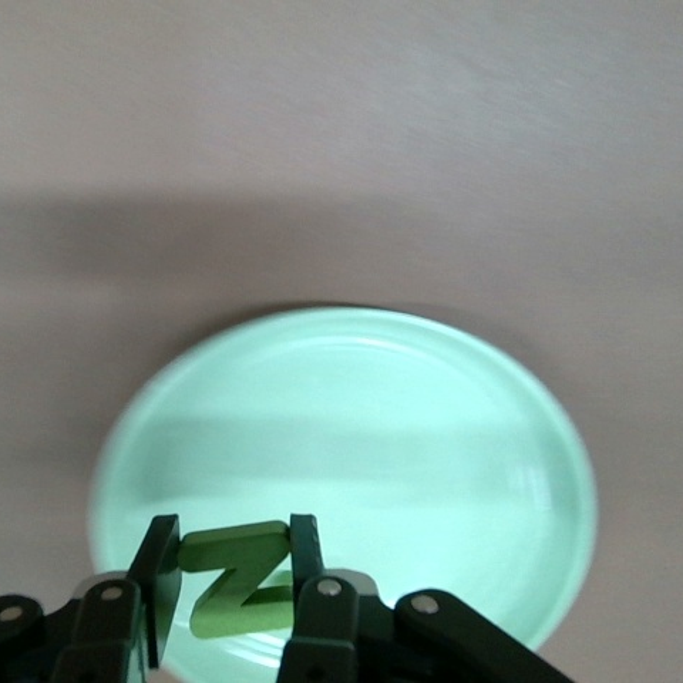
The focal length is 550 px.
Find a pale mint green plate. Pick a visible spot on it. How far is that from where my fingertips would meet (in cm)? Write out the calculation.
Where the fingertips would meet: pixel (233, 544), depth ≈ 16.4 cm
Pale mint green plate: pixel (438, 466), depth ≈ 23.2 cm
Ahead = object depth - fingertip depth = 23.2 - 16.4 = 6.8 cm
Right of the fingertips ≈ 8.2 cm
Down from the fingertips ≈ -0.8 cm
Distance = sqrt(ahead^2 + right^2 + down^2) = sqrt(6.8^2 + 8.2^2 + (-0.8)^2) = 10.7 cm
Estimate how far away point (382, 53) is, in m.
0.190
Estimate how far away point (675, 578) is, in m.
0.249
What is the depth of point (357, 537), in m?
0.244
